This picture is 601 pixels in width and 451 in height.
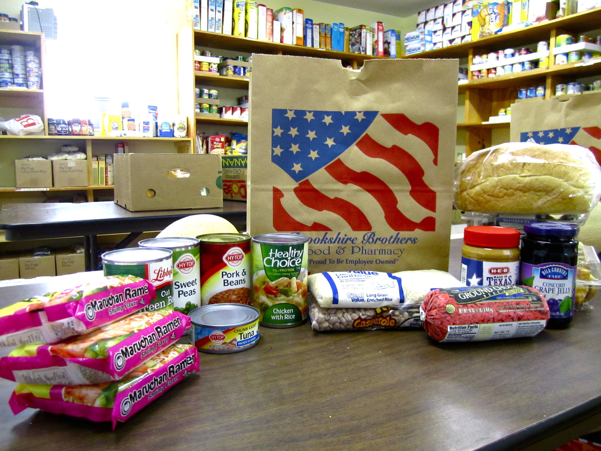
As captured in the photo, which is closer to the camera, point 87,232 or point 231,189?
point 87,232

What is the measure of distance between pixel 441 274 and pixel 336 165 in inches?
11.4

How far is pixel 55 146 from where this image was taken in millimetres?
3930

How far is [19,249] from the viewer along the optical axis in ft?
12.3

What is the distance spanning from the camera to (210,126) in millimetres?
4594

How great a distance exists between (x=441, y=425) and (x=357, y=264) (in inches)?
17.2

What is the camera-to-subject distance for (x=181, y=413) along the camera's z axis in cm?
45

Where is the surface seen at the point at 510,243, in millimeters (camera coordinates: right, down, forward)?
(352, 31, 687)

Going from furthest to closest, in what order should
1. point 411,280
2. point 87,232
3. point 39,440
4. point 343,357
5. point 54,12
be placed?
point 54,12, point 87,232, point 411,280, point 343,357, point 39,440

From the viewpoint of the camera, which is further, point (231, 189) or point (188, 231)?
point (231, 189)

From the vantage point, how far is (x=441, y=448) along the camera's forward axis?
394 millimetres

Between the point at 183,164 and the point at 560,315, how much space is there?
168 centimetres

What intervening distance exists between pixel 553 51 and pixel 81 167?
4335 mm

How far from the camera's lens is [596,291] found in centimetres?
80

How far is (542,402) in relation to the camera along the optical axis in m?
0.48

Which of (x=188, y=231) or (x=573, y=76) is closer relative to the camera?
(x=188, y=231)

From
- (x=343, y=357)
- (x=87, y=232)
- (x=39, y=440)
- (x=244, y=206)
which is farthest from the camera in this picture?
(x=244, y=206)

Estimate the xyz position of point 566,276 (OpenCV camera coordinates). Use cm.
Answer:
(44, 8, 67)

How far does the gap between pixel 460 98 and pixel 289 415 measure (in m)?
5.45

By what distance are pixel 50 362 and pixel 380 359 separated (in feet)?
1.33

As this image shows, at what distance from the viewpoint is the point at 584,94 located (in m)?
1.22

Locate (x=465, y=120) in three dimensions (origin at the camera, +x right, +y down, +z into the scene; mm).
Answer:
(1887, -1200, 4688)

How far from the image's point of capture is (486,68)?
14.0ft
